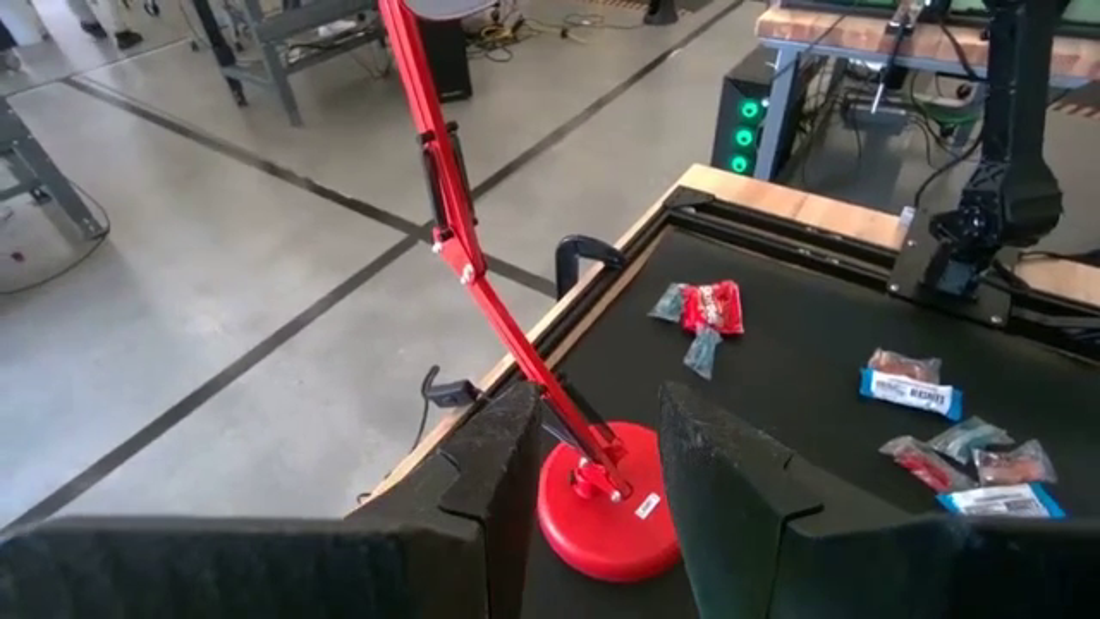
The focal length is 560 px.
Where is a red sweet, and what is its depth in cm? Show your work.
Position in the image: (712, 301)
Edge pixels: (683, 312), (740, 306)
Apparent size = √((740 − 683)² + (312 − 306)²) = 57 px
Real size ≈ 6.8 cm
Depth = focal length × real size ÷ apparent size = 560 × 6.8 ÷ 57 = 66.8 cm
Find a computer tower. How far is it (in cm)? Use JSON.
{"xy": [440, 33], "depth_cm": 315.8}
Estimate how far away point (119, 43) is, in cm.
452.0
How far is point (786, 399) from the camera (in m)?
0.59
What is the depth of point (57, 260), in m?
2.41
